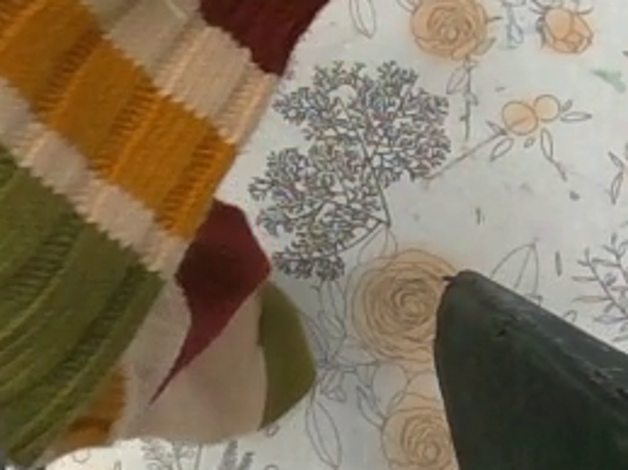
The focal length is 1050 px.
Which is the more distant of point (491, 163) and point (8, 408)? Comparing point (8, 408) and point (491, 163), the more distant object is point (491, 163).
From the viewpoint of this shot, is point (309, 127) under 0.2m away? nope
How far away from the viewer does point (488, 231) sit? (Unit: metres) As far as I can tell, point (488, 231) is 0.352m from the camera.
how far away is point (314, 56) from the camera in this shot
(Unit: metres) Relative to the camera, point (314, 56) sits at a depth of 0.374m.
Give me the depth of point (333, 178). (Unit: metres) Point (333, 178) sits 0.357m from the camera.
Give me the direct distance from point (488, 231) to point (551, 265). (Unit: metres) The distance separating point (488, 231) and point (551, 265) is roughly 0.022m.
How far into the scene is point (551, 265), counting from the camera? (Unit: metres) The distance from the camera to point (551, 265) is 0.349m.
